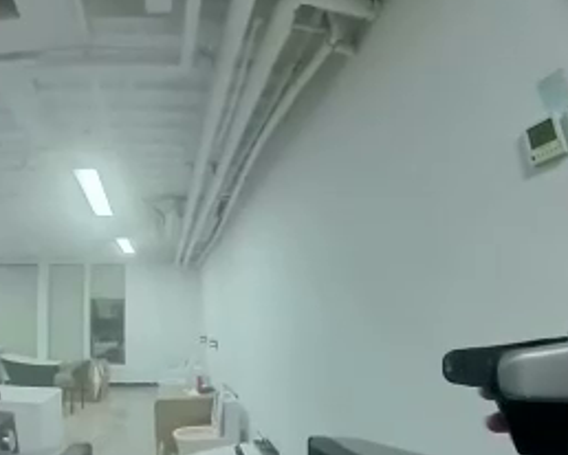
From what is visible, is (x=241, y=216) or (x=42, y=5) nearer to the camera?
(x=42, y=5)

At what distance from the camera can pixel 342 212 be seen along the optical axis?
1.43 metres

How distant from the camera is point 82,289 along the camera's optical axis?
430.7 cm

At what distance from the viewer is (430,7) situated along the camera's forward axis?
0.93 metres

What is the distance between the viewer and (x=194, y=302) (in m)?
4.89

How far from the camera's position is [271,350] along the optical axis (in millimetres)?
2074

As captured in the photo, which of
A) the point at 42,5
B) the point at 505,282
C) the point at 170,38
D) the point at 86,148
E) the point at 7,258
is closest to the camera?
the point at 505,282

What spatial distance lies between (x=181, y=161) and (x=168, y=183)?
51.0cm

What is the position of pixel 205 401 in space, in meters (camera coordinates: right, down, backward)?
(-0.699, 1.659, -2.824)

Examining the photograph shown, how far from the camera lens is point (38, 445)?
2.13 meters

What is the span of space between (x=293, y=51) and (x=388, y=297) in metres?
1.25

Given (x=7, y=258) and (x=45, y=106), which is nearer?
(x=45, y=106)

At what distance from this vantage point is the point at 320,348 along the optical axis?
4.936ft

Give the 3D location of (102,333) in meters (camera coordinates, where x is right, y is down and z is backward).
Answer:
(-2.691, 1.555, -4.291)

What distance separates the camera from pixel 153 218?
160.61 inches

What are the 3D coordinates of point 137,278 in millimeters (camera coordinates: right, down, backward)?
(-2223, 745, -4696)

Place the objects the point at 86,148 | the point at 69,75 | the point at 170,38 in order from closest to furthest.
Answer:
1. the point at 170,38
2. the point at 69,75
3. the point at 86,148

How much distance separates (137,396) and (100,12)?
4933 mm

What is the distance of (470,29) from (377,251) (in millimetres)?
721

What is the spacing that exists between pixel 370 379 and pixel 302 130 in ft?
4.25

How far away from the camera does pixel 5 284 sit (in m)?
3.93

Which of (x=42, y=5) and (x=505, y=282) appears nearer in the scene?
(x=505, y=282)

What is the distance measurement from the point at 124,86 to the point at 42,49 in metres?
0.70
